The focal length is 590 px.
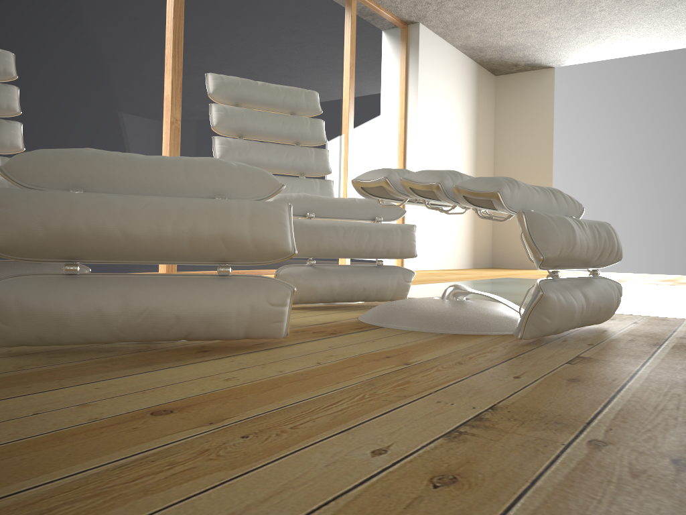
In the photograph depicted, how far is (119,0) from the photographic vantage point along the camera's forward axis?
129 inches

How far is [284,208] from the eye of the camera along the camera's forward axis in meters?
1.24

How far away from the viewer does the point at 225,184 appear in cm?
128

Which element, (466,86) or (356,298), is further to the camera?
(466,86)

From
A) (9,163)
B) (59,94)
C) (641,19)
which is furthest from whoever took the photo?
(641,19)

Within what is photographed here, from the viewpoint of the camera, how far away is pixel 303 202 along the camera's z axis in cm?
204

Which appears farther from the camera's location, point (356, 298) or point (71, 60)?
point (71, 60)

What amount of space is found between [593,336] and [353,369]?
2.51ft

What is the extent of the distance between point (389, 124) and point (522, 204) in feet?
14.3

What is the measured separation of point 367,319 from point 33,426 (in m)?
1.09

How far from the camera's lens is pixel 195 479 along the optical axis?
0.52 m

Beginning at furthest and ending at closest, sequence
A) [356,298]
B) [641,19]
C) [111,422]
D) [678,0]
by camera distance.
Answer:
[641,19] > [678,0] > [356,298] > [111,422]

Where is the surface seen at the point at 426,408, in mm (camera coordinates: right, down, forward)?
(109, 220, 775)

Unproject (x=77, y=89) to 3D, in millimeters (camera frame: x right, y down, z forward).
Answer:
(-1374, -776, 3071)

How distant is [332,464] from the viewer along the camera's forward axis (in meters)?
0.57

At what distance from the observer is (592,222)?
1.55 meters

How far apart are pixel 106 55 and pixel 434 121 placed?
12.2ft

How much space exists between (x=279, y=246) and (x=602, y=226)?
0.90 m

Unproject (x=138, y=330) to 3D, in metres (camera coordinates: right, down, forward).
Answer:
(-0.38, 0.17, 1.11)

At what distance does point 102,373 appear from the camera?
938 mm

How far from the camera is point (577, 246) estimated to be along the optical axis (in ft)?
4.52

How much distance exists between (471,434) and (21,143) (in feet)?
7.27

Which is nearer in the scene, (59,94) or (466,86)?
(59,94)
